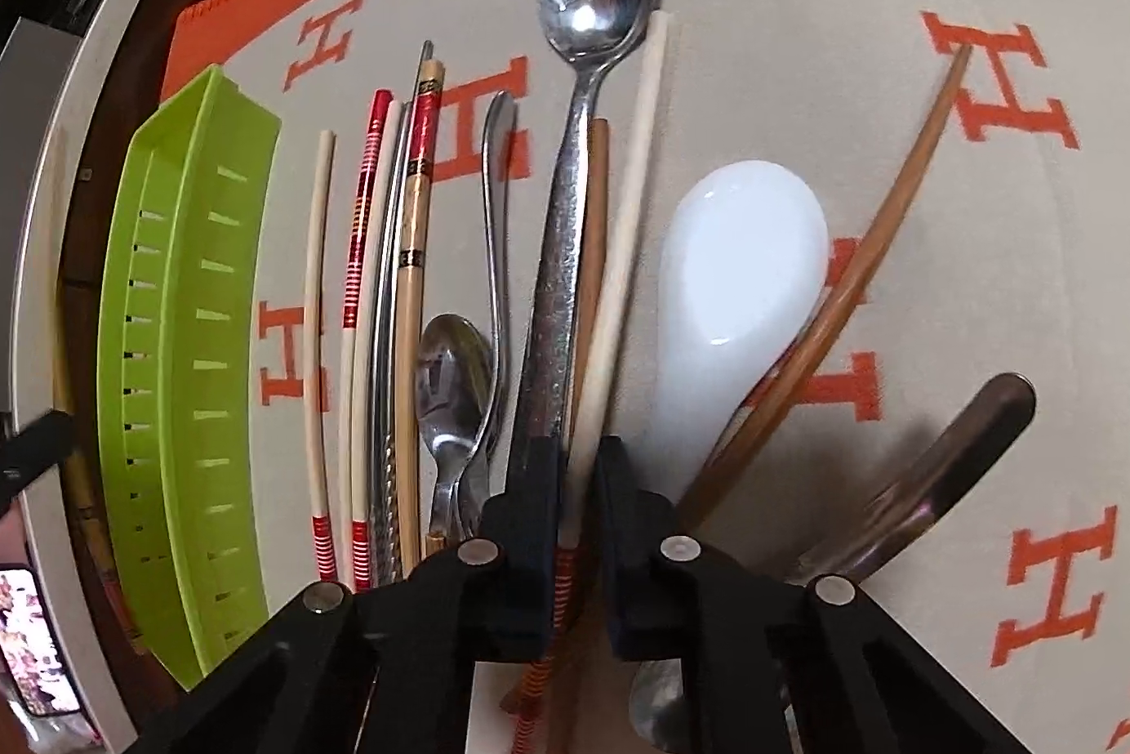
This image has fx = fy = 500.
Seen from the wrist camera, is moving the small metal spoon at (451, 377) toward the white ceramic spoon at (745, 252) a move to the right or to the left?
Right
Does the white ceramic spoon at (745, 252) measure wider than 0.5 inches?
Yes
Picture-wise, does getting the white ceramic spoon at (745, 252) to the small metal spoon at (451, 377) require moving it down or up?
Down
